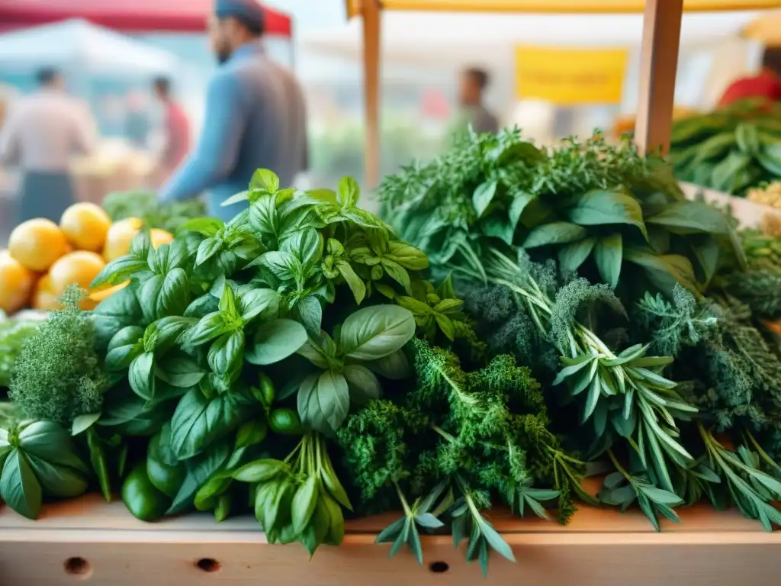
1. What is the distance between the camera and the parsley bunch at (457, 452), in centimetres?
84.6 cm
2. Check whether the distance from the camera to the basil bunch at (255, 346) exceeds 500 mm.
yes
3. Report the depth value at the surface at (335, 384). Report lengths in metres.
0.846 m
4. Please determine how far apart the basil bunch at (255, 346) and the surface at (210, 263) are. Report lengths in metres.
0.125 m
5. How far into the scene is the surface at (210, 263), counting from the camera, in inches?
36.1 in
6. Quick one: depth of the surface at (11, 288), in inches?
47.8 in
